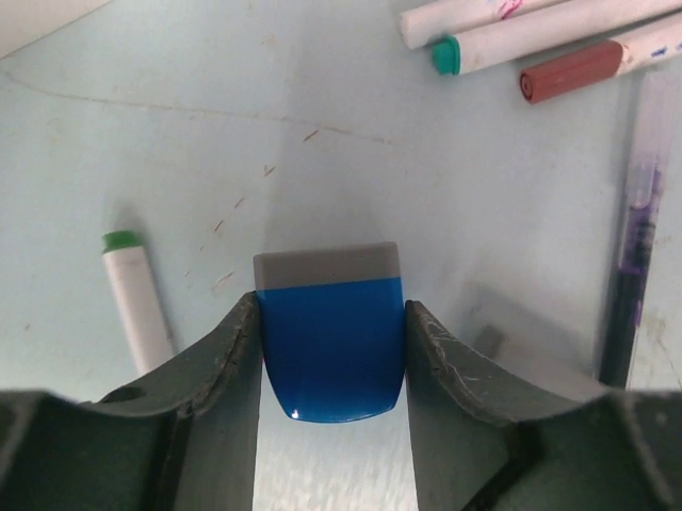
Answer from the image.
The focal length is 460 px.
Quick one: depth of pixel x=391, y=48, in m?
0.160
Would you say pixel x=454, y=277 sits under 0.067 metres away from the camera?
No.
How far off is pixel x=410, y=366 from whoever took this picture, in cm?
12.3
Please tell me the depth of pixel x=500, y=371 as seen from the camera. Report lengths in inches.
3.5
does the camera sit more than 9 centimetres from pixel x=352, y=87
Yes.
